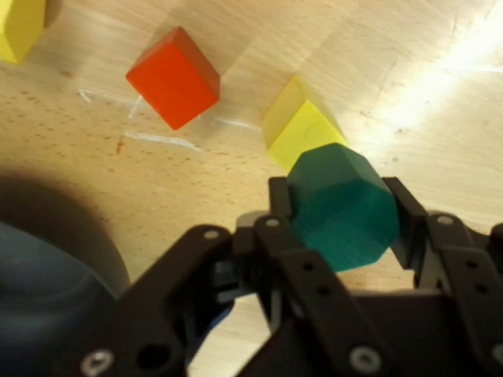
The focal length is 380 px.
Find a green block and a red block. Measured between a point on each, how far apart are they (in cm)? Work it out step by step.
Green block: pixel (343, 202), depth ≈ 13.6 cm
Red block: pixel (173, 76), depth ≈ 16.9 cm
Gap in the image plane ≈ 8.8 cm
Depth gap = 16.9 - 13.6 = 3.3 cm
Total distance = √(gap in the image plane² + depth gap²) = √(8.8² + 3.3²) = 9.4 cm
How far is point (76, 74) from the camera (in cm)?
19.6
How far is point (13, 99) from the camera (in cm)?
20.0
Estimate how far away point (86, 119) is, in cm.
21.0
